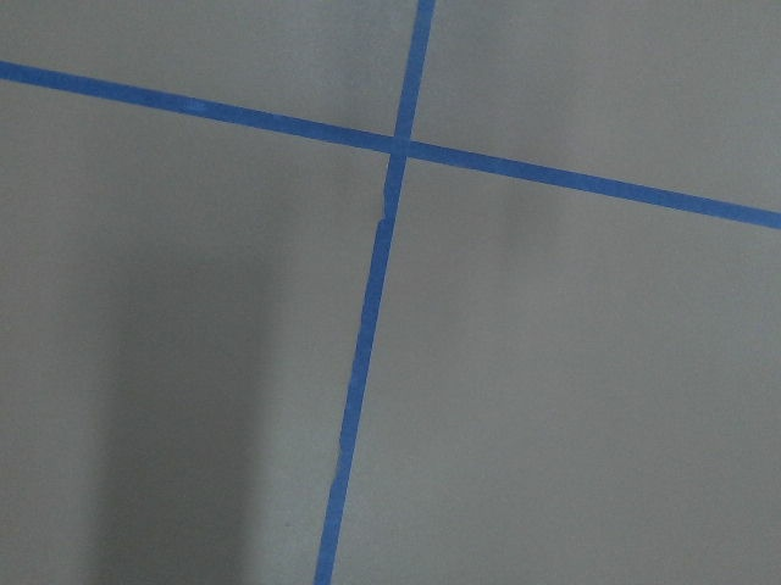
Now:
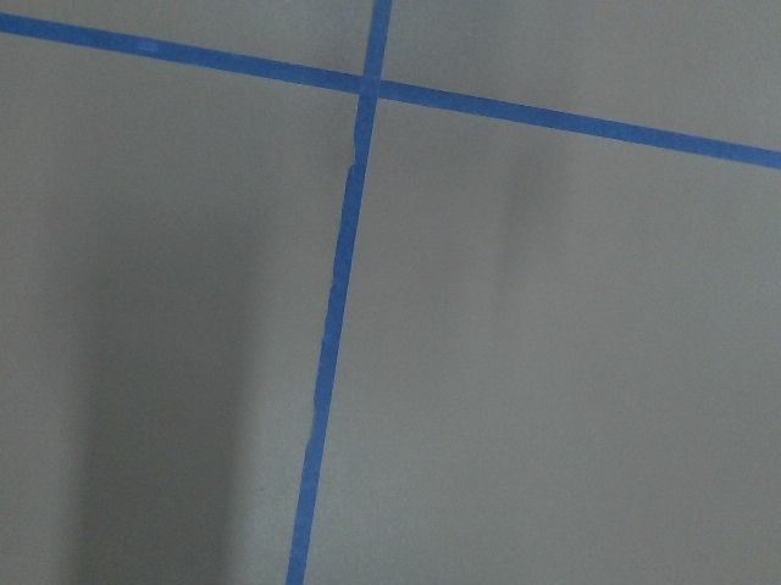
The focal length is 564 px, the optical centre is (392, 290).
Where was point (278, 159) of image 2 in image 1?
[313, 212]
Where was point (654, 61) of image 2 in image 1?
[662, 128]
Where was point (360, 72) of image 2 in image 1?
[391, 133]
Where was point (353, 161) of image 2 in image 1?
[382, 215]
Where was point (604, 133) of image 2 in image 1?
[615, 193]
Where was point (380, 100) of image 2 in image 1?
[409, 159]
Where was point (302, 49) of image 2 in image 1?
[337, 111]
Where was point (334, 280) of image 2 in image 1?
[362, 326]
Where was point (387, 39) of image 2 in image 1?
[417, 104]
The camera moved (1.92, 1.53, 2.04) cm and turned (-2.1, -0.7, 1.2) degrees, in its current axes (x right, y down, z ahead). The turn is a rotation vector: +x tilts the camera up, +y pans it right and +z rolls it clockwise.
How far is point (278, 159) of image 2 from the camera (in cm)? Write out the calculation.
Same point in image 1: (313, 212)
Lens distortion: small
With the camera's turn undone = (313, 212) rotated by (2.1, 0.7, -1.2) degrees = (318, 193)
Shift in x = 318 − 278 = 40 px
Pixels from centre = 318 − 392 = -74 px
Depth = (focal length × move right − pixels from centre × move ahead) / shift = (564 × 1.92 − (-74) × 2.04) / 40 = (1082.88 − (-150.96)) / 40 = 1233.84 / 40 = 30.8 cm
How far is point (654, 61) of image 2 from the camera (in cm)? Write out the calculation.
Same point in image 1: (662, 128)
Lens distortion: small
With the camera's turn undone = (662, 128) rotated by (2.1, 0.7, -1.2) degrees = (670, 99)
Shift in y = 99 − 61 = 38 px
Pixels from centre = 99 − 290 = -191 px
Depth = (focal length × move down − pixels from centre × move ahead) / shift = (564 × 1.53 − (-191) × 2.04) / 38 = (862.92 − (-389.64)) / 38 = 1252.56 / 38 = 33.0 cm
